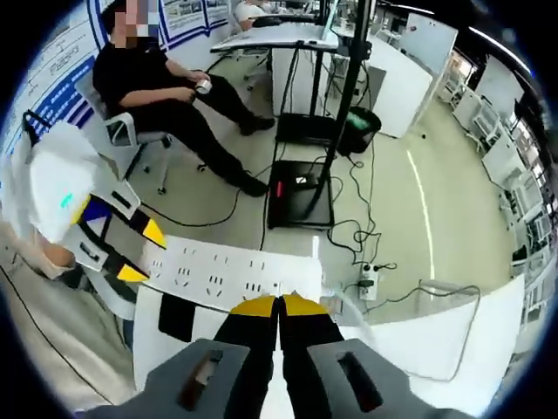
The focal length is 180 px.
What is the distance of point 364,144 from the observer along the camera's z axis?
1182 mm

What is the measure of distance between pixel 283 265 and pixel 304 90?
55.12 inches

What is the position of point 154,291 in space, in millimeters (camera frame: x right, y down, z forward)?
(-162, 104, 184)

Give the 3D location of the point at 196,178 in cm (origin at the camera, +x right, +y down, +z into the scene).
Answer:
(-57.1, -23.7, 117.8)

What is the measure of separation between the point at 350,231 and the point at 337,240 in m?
0.10

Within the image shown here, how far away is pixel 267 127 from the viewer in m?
1.37

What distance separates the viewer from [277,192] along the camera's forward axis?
1.05 m

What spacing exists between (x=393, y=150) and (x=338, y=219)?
90.9cm

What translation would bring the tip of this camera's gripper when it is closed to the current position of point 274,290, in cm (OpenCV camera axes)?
(-1.6, 2.6, 5.2)

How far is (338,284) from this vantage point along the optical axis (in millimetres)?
890

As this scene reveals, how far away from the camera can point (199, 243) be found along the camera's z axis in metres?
0.20

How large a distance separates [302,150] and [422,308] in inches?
54.59

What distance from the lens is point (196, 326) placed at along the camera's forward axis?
0.17 meters

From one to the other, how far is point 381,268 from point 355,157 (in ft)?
2.66

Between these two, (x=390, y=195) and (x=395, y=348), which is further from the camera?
(x=390, y=195)

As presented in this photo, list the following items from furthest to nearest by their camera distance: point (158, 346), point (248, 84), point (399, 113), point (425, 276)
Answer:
1. point (248, 84)
2. point (399, 113)
3. point (425, 276)
4. point (158, 346)

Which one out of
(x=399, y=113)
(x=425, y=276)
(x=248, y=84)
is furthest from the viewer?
(x=248, y=84)

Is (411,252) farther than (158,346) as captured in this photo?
Yes

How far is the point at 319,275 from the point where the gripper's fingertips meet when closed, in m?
0.07

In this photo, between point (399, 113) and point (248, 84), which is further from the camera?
point (248, 84)

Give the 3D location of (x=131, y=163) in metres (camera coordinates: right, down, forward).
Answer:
(-1.370, -0.454, 1.258)

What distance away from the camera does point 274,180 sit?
1.10 m

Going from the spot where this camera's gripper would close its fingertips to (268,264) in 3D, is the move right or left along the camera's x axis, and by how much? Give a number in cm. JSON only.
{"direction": "left", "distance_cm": 2.3}

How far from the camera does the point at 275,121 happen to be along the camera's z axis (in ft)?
4.69

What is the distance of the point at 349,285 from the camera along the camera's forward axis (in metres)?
0.88

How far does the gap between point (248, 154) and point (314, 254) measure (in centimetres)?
81.3

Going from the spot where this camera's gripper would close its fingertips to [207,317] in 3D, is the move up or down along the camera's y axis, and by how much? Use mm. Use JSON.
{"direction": "down", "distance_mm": 65}
